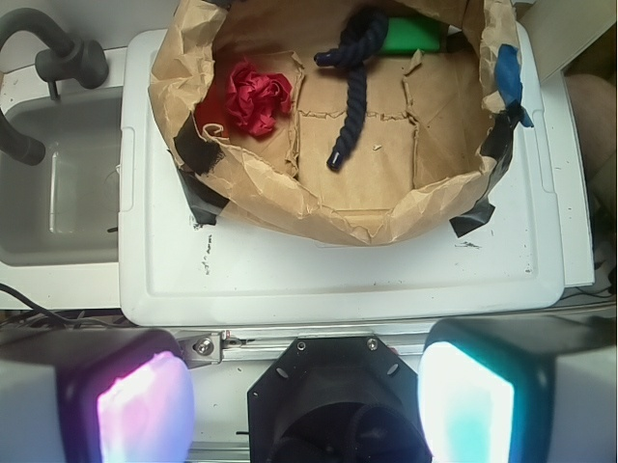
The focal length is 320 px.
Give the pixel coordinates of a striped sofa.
Striped sofa not visible.
